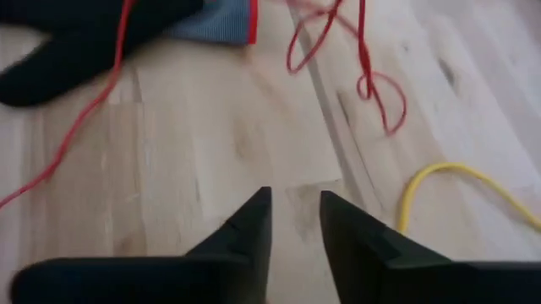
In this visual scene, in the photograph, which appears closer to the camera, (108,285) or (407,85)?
(108,285)

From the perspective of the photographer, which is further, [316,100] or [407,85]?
[407,85]

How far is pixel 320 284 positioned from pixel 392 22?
234mm

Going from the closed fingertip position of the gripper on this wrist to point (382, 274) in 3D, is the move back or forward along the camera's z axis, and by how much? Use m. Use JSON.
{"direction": "back", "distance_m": 0.050}

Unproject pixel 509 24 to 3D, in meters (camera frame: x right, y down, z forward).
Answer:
(0.261, -0.142, 0.298)

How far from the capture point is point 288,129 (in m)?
0.18

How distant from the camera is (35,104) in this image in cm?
14.5

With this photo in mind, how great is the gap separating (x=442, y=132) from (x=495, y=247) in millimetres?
88

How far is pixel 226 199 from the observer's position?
153mm

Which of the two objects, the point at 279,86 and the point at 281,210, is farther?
the point at 279,86

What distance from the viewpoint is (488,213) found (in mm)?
193

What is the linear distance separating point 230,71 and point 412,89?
148mm

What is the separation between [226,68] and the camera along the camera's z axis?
18.7 centimetres

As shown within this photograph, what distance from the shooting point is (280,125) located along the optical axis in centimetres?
18.0

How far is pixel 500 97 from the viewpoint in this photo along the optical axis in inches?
9.71

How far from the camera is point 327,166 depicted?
6.95 inches

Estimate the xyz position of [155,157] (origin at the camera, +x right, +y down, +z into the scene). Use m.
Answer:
(-0.065, 0.002, 0.152)

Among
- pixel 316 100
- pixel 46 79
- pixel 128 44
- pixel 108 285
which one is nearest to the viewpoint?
pixel 108 285

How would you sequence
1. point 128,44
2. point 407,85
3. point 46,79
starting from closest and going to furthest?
point 46,79
point 128,44
point 407,85

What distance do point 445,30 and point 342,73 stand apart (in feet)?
0.46

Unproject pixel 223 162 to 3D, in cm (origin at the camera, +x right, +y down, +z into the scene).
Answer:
(-2.8, 0.5, 16.1)

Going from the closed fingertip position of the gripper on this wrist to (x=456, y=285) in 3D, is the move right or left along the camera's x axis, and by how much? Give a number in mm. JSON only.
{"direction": "right", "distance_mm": 16}

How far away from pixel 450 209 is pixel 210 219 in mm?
161

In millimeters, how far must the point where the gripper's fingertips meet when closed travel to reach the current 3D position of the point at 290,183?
56

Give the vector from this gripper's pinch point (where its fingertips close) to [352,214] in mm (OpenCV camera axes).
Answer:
(14, 0, -27)

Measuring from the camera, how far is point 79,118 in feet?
0.49
